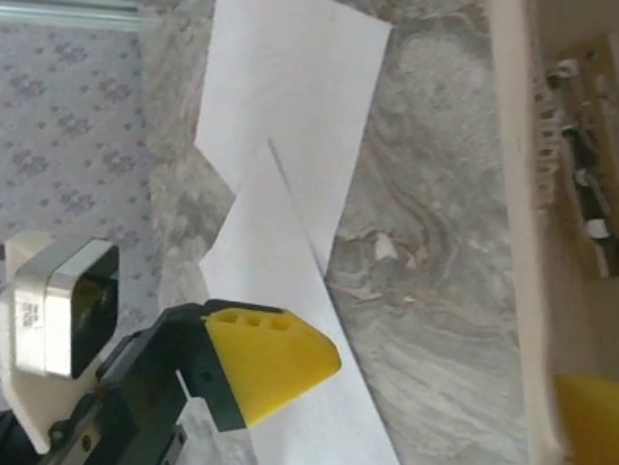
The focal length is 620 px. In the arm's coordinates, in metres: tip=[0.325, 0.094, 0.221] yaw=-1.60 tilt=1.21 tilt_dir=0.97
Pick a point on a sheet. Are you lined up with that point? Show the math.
Sheet: pixel (327, 459)
Spot straight below the gripper: right of the image
Gap right in the image: about -0.326 m
Gap up in the image: about -0.147 m
Image right, in the arm's axes = (cos(yaw), sin(yaw)) = (cos(-1.60), sin(-1.60)) = (-0.029, -1.000)
Image up, in the arm's axes = (-sin(yaw), cos(yaw)) = (1.000, -0.029)
Move = gap right * image right + gap up * image up = -0.326 * (-0.029, -1.000) + (-0.147) * (1.000, -0.029) = (-0.138, 0.330) m
Goal = tip + move = (0.325, 0.094) + (-0.138, 0.330) = (0.187, 0.424) m
Length of the move = sqrt((-0.138)^2 + 0.330^2) = 0.358 m
Lined up (within 0.02 m)? 0.358 >= 0.02, so no
